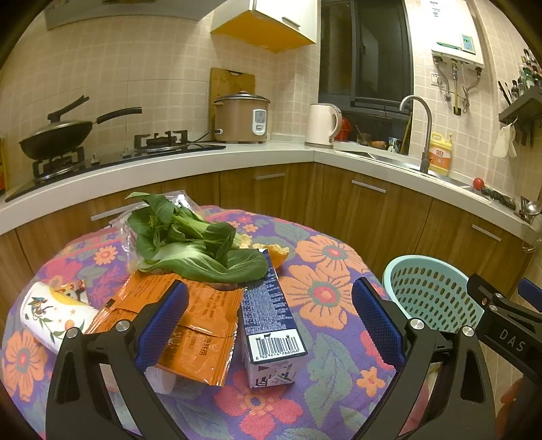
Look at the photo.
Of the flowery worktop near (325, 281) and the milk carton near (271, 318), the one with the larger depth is the flowery worktop.
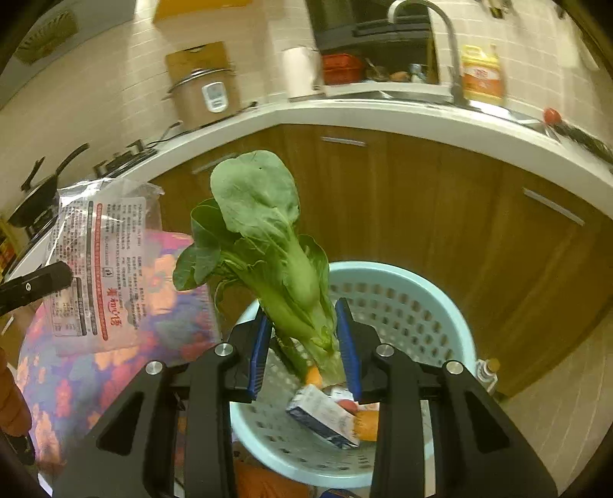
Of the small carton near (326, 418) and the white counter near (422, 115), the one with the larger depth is the white counter.
